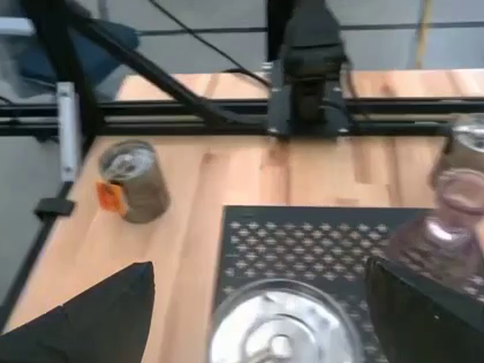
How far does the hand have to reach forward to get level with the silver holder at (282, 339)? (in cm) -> roughly 5.9 centimetres
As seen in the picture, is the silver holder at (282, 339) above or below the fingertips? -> below
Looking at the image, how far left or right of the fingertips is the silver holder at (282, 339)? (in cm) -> right: 1.8 centimetres
